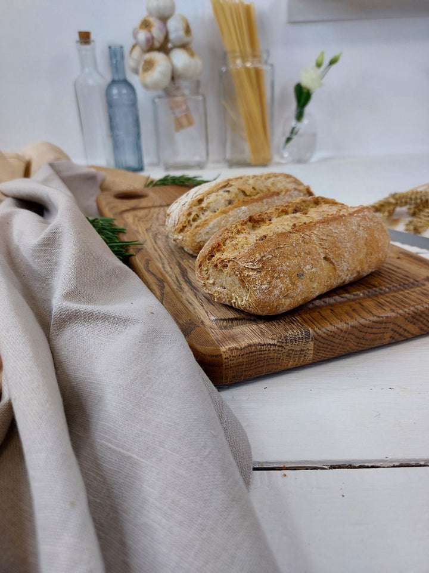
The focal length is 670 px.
[INFO] camera-to-clear glass bottle at (92, 104) distance: 118 centimeters
[INFO] object width the clear glass bottle at (92, 104): 5 centimeters
[INFO] the clear glass bottle at (92, 104) span: 24 centimeters
[INFO] the bread loaf at (291, 254) breadth: 10 centimeters
